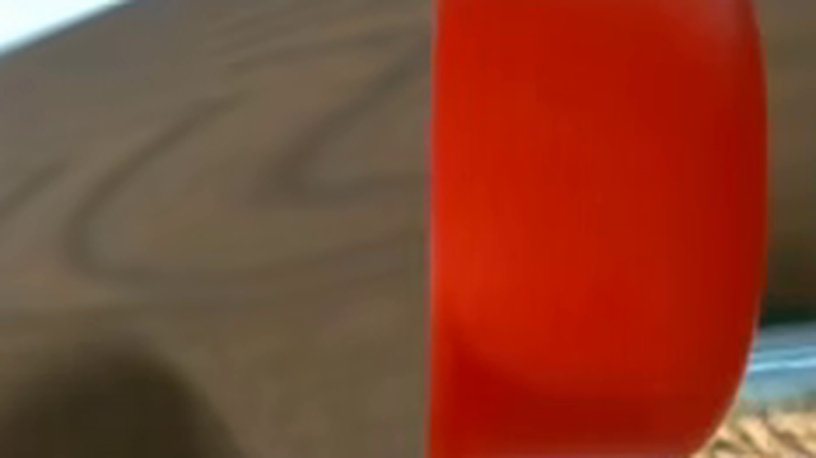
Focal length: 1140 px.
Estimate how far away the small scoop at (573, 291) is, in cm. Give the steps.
True size ≈ 2.8 cm
Opposite edges: (432, 289), (758, 295)
Size in the image = √((758 − 432)² + (295 − 289)²) = 326 px
Depth = focal length × true size ÷ size in the image = 1140 × 2.8 ÷ 326 = 9.8 cm
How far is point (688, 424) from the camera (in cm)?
9.5
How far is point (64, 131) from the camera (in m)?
0.498
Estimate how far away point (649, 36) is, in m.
0.094
